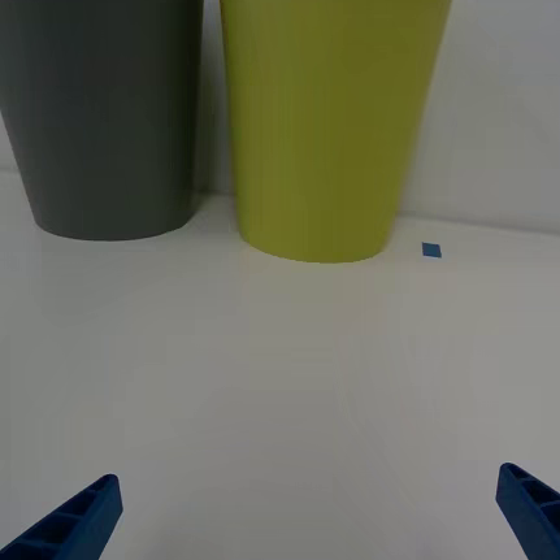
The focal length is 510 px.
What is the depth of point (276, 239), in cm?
47.5
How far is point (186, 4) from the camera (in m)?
0.411
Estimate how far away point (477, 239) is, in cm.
57.6
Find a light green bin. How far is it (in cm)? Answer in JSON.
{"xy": [328, 94], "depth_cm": 39.1}
